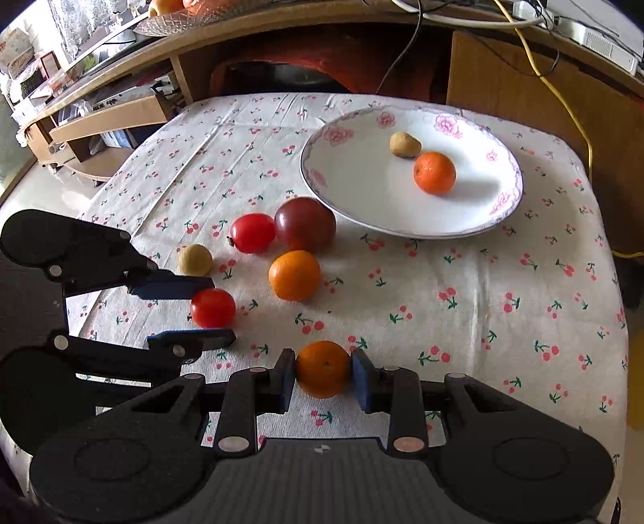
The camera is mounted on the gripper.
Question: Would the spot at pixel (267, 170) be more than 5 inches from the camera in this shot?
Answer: Yes.

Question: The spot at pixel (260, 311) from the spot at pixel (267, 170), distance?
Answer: 6.1 inches.

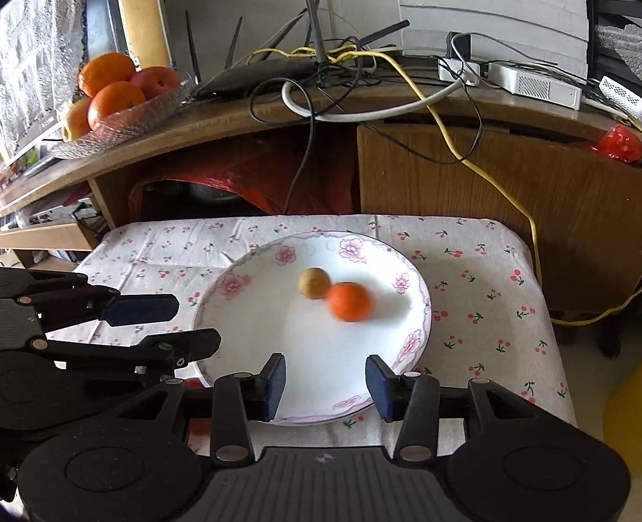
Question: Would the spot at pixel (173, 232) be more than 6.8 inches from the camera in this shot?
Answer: Yes.

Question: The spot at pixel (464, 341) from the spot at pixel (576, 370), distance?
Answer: 16.2 inches.

